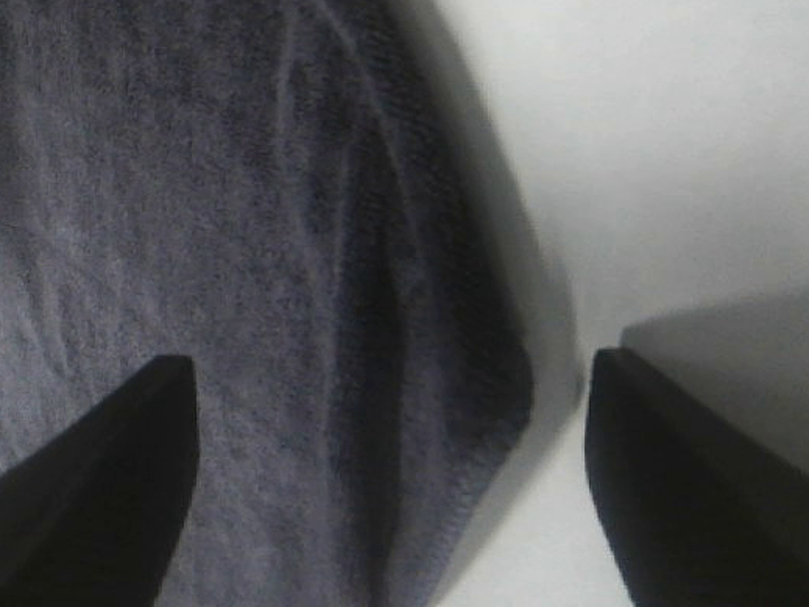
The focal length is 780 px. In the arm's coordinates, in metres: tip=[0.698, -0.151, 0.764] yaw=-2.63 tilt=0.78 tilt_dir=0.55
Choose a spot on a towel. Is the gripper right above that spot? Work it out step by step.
Towel: at (215, 181)
Going straight down, the gripper lands at: (508, 334)
Gap right in the image ~ -0.093 m
Gap up in the image ~ 0.004 m
Image right, in the arm's axes = (cos(yaw), sin(yaw)) = (cos(-2.63), sin(-2.63)) = (-0.872, -0.490)
Image up, in the arm's axes = (-sin(yaw), cos(yaw)) = (0.490, -0.872)
Move = gap right * image right + gap up * image up = -0.093 * (-0.872, -0.490) + 0.004 * (0.490, -0.872) = (0.083, 0.042) m
New position = tip + move = (0.698, -0.151) + (0.083, 0.042) = (0.781, -0.109) m
Distance to move = sqrt(0.083**2 + 0.042**2) = 0.093 m
Lined up (within 0.02 m)? 0.093 >= 0.02, so no
